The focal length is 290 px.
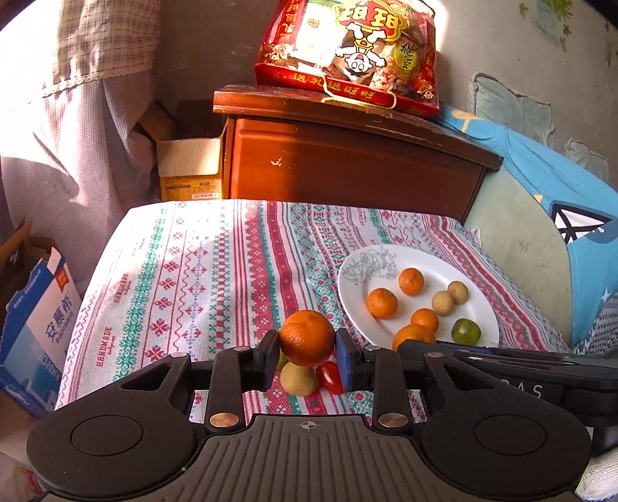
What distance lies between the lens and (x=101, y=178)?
372 millimetres

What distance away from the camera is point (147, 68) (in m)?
0.40

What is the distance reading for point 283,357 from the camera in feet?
0.70

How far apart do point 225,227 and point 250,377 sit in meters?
0.29

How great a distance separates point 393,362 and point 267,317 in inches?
7.38

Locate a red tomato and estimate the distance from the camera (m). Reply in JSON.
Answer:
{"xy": [330, 377], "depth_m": 0.211}

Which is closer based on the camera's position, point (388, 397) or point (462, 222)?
point (388, 397)

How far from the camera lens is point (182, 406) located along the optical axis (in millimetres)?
73

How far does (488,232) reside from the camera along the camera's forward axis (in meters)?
0.47

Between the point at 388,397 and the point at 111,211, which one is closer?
the point at 388,397

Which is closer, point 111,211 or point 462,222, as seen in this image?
point 111,211

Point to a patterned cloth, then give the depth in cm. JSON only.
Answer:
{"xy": [201, 278], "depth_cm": 28.5}

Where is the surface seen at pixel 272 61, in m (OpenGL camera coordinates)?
(-0.072, 0.399, -0.456)

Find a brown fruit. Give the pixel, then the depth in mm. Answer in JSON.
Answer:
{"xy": [298, 380], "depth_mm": 197}

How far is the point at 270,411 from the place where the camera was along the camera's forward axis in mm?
193

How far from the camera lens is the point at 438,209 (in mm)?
488

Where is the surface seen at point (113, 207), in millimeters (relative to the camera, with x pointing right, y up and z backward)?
(-347, 104, -415)

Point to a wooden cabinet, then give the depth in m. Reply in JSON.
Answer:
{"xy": [348, 162], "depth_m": 0.406}

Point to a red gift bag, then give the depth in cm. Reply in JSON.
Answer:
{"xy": [348, 50], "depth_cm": 44.2}

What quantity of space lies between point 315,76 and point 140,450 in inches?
23.93

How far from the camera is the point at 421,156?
1.355 ft

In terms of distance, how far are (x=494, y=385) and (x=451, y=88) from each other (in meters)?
0.90

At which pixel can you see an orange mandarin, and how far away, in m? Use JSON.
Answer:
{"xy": [306, 337], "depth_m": 0.139}
